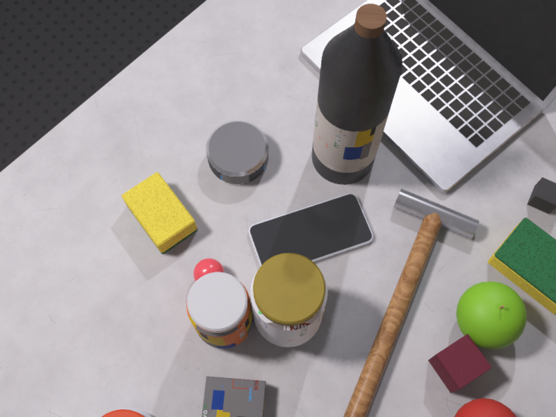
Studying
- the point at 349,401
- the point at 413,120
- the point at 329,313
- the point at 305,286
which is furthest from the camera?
the point at 413,120

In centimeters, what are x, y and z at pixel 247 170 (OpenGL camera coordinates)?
(-4.0, 5.1, -89.3)

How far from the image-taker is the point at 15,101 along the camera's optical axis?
6.144 ft

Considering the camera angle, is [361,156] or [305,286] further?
[361,156]

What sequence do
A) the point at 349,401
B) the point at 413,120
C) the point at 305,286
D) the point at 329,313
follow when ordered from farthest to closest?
the point at 413,120 → the point at 329,313 → the point at 349,401 → the point at 305,286

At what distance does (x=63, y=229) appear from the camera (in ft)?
2.95

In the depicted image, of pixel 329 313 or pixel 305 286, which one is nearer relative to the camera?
pixel 305 286

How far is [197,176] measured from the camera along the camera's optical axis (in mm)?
928

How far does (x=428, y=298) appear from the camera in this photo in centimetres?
86.4

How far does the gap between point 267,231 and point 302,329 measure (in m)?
0.18

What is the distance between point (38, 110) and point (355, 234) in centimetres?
128.0

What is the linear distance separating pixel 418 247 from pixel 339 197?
12.6 cm

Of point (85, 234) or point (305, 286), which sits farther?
point (85, 234)

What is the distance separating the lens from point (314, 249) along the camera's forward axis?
2.888 ft

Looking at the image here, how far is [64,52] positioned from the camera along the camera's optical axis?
1932mm

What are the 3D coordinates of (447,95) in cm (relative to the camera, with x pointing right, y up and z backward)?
(24.4, 16.2, -96.0)

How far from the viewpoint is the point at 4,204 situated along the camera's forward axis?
0.91 metres

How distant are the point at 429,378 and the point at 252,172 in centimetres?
34.8

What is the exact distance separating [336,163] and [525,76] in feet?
1.03

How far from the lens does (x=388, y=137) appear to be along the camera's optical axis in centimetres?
93.7

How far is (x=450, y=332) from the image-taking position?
84.8cm

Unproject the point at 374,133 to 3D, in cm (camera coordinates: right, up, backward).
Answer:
(11.6, 8.9, -80.0)

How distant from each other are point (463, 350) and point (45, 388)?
20.09 inches
